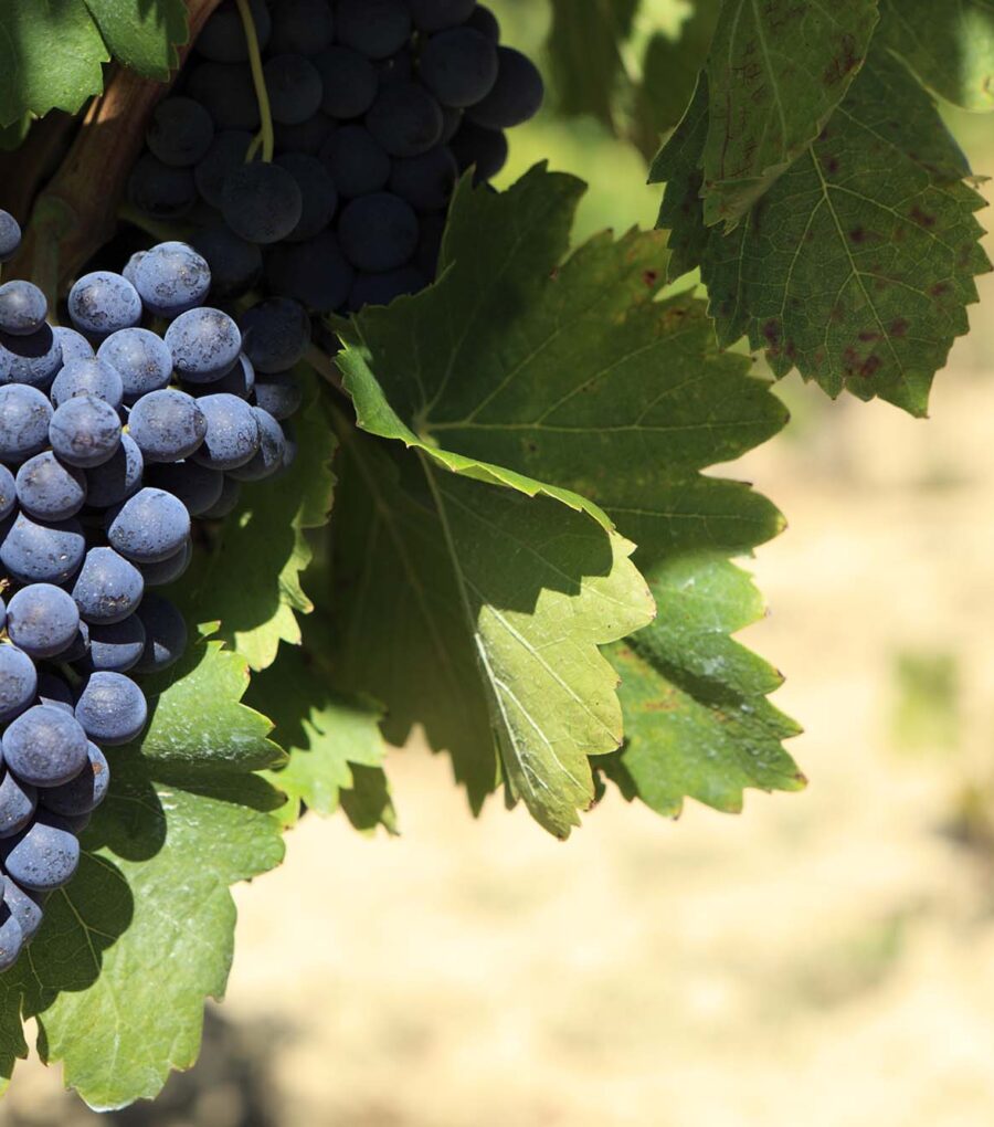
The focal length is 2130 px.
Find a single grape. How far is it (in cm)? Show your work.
Pixel: (310, 193)
Endpoints: (305, 154), (316, 234)
Size in pixels = sqrt((316 - 305)**2 + (234 - 154)**2) = 81 px
Real size ~ 1.5 cm
Distance = focal length * real size / size in pixels = 2130 * 1.5 / 81 = 39.4 cm
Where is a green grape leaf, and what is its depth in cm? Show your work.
Pixel: (536, 420)
Endpoints: (387, 731), (644, 235)
Size in pixels = sqrt((644 - 387)**2 + (731 - 235)**2) = 559 px
Real size ~ 10.5 cm
Distance = focal length * real size / size in pixels = 2130 * 10.5 / 559 = 40.0 cm
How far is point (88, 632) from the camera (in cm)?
35.1
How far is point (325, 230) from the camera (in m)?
0.40
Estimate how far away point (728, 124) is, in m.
0.36
